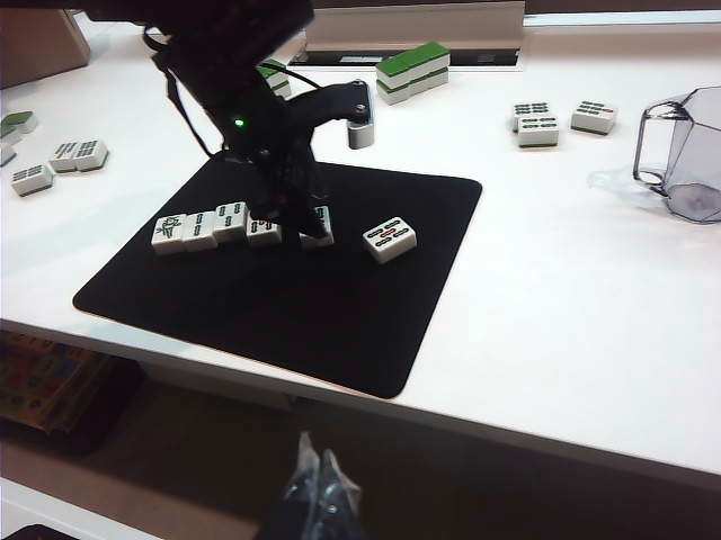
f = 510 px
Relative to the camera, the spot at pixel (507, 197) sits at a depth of 55 centimetres.
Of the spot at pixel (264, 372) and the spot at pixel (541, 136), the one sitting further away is the spot at pixel (541, 136).
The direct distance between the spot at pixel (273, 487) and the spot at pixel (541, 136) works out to 100 centimetres.
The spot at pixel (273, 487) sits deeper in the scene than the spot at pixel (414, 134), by 54 centimetres.
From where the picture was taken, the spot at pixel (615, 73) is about 70 centimetres away.
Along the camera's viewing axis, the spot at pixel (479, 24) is 82 centimetres out.
